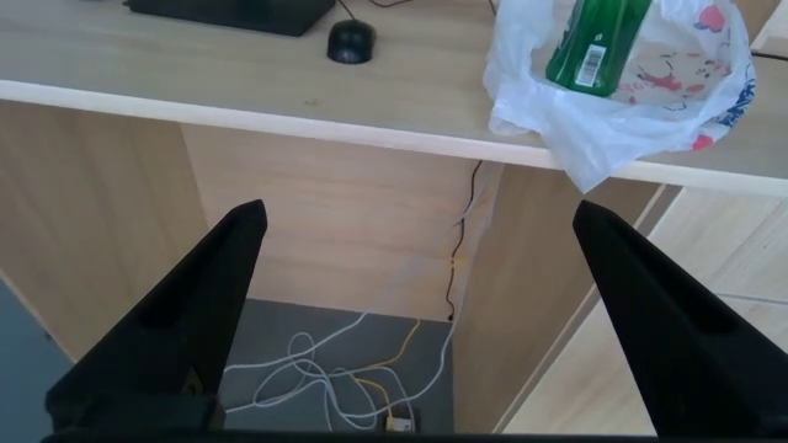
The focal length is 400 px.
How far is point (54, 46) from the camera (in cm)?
38.6
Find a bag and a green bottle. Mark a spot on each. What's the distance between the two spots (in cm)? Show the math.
Bag: at (680, 100), depth ≈ 37.4 cm
Green bottle: at (586, 63), depth ≈ 36.0 cm
Offset in the image plane ≈ 9.9 cm
Depth offset = 37.4 - 36.0 = 1.4 cm
Straight-line distance = sqrt(offset in the image plane^2 + depth offset^2) = sqrt(9.9^2 + 1.4^2) = 10.0 cm
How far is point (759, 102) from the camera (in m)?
0.457
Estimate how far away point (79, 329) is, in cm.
67.3
